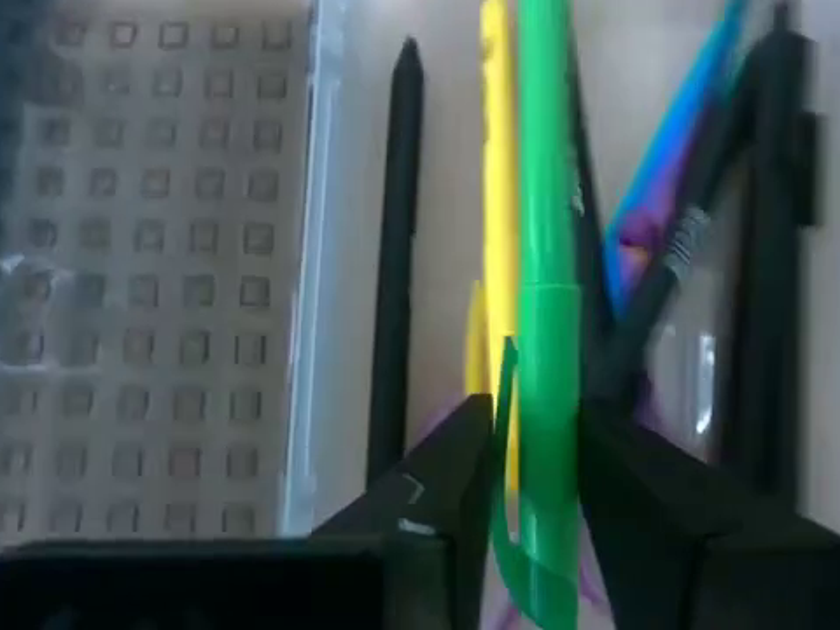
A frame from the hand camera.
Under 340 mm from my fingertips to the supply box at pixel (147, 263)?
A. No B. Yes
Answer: B. Yes
